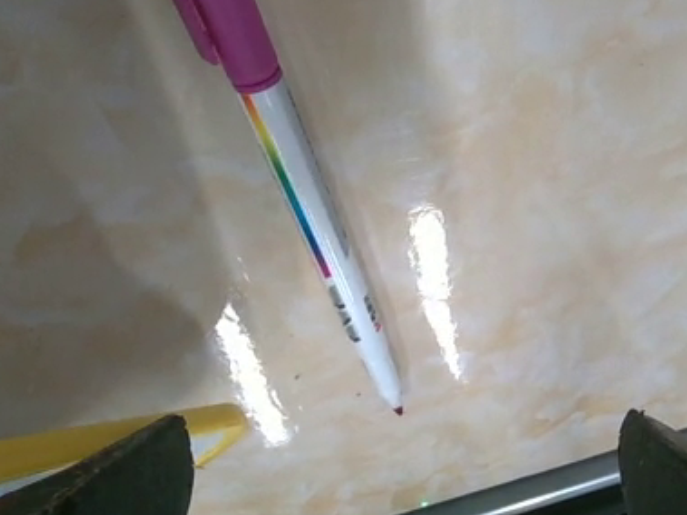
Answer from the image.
### What is the direct line distance between point (x=241, y=394) and the marker at (x=299, y=198)? A rough figure will do. Reply in plain English.
Roughly 9 cm.

### How far from the camera would you say point (x=133, y=512) is? A rough figure will do. Reply in plain English.
I'd estimate 12 cm.

### Let me know the depth of the marker at (x=299, y=198). A rough figure will do. Reply in plain English.
It's about 17 cm away.

### How much further from the lens than point (x=48, y=58) is point (x=593, y=334)? A rough figure will do. Reply in plain English.
Depth difference is 9 cm.

### What's the length of the vector from point (x=133, y=512) to point (x=15, y=135)? A rough figure will do. Reply in plain English.
About 9 cm, straight-line.

### From where this photo was taken, how far away is point (x=566, y=44)? A rough figure will do. Reply in plain English.
That's 17 cm.

### Tell me the distance between the camera and point (x=537, y=35). A rough figure will do. Reply in plain English.
The camera is 17 cm from point (x=537, y=35).

### What's the straight distance from point (x=48, y=58) over to point (x=593, y=334)? A rough figure will do. Reply in plain English.
Around 19 cm, point to point.

